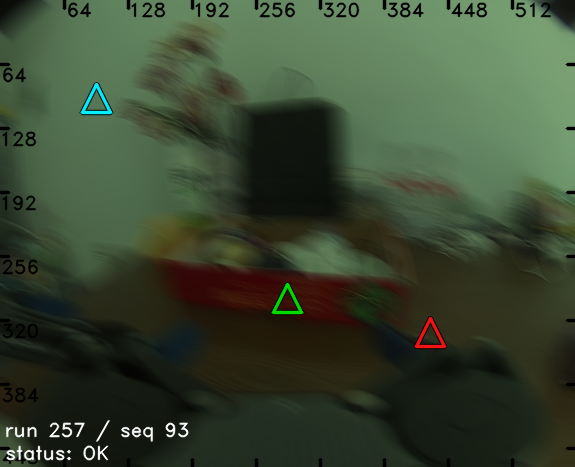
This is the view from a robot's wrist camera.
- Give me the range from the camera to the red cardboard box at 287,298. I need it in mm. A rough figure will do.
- Approximately 328 millimeters.
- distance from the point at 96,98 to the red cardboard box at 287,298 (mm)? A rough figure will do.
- About 1286 millimeters, straight-line.
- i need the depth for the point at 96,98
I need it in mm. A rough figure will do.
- Close to 825 millimeters.
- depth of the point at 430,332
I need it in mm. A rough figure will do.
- About 295 millimeters.
